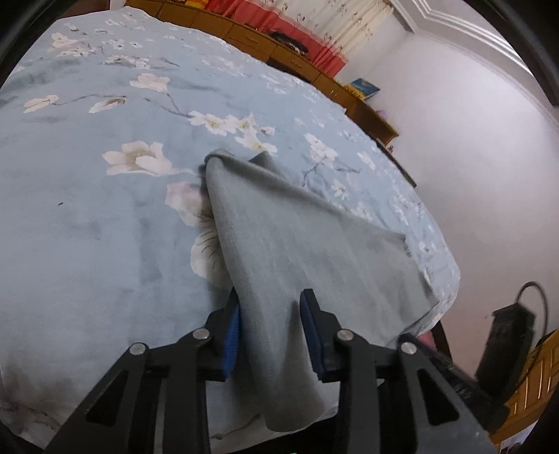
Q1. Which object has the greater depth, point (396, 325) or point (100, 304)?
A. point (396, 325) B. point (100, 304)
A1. A. point (396, 325)

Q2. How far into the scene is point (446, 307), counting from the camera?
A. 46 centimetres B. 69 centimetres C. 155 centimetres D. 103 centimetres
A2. A. 46 centimetres

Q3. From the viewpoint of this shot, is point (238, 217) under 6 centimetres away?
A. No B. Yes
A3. A. No

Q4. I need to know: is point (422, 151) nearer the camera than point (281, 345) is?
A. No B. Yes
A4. A. No

